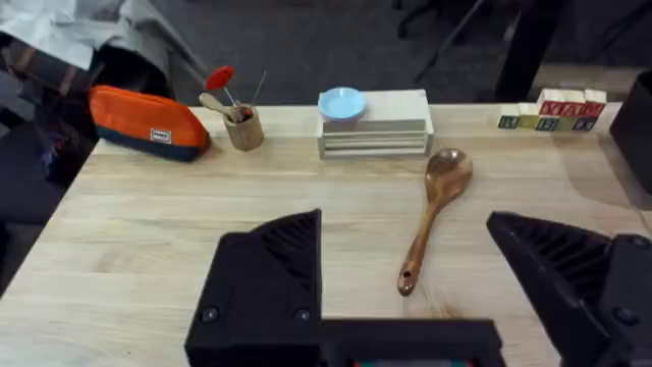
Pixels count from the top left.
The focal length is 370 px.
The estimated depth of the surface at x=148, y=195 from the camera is 61.5 cm.
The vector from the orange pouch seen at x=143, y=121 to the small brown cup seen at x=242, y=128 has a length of 17.2 cm.
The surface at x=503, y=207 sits 54.4 cm from the camera.
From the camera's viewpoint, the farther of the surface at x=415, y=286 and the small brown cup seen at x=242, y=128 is the small brown cup seen at x=242, y=128.
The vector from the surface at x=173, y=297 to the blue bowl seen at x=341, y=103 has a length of 38.6 cm.
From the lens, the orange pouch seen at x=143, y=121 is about 63.3 cm away.
